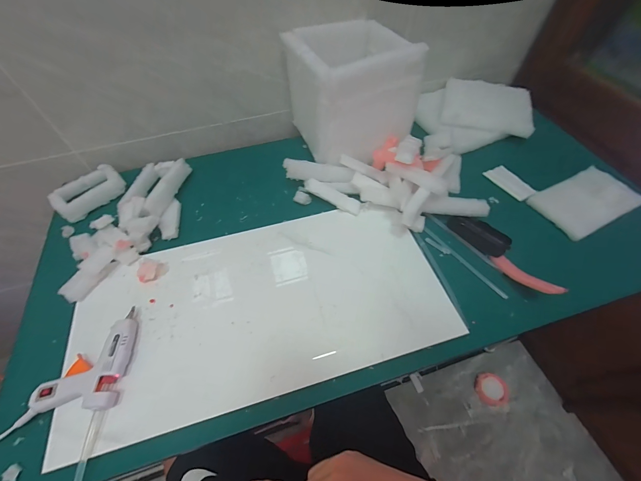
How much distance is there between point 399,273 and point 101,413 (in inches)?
19.14

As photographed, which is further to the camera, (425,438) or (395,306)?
(425,438)

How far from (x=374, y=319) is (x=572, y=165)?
59.6 cm

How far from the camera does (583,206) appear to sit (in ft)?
1.832

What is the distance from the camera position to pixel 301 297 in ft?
1.589

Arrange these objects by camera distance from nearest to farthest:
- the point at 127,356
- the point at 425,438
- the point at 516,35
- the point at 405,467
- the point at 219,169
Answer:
the point at 127,356 → the point at 405,467 → the point at 219,169 → the point at 516,35 → the point at 425,438

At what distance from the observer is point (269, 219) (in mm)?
602

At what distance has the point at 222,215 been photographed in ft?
1.984

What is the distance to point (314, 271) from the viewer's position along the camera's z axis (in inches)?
20.26

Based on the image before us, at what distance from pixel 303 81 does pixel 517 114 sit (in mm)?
536

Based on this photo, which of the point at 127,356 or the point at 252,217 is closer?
the point at 127,356

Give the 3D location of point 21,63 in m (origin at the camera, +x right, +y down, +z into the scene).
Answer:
(-0.528, -0.311, 0.507)

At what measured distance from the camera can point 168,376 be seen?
1.376 ft

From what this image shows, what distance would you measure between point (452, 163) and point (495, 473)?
3.342 ft

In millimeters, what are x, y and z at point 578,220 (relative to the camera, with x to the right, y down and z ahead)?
(490, -38, 546)

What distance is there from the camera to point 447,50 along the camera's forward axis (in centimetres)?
73.5

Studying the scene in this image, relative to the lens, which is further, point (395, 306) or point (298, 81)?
point (298, 81)

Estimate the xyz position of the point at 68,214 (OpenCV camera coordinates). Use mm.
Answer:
(-517, -52, 591)

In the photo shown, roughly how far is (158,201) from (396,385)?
1022 millimetres

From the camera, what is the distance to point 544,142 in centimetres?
68.8

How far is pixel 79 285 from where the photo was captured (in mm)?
486

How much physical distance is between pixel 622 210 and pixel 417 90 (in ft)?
1.546

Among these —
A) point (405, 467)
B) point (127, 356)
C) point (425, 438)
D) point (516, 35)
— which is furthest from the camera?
point (425, 438)
